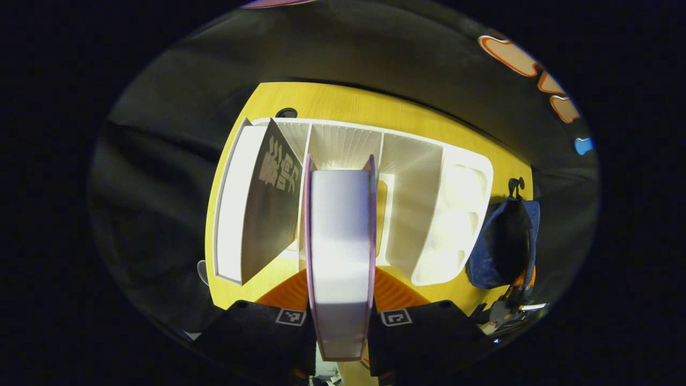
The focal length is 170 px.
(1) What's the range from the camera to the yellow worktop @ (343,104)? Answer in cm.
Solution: 34.8cm.
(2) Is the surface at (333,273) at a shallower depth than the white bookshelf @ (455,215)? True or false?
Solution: True.
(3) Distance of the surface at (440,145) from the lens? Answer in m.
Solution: 0.188m.
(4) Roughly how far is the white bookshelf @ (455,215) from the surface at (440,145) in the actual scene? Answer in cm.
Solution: 11.5cm.
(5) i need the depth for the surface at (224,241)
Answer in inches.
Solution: 4.3in.
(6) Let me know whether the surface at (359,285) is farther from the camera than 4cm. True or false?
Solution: True.
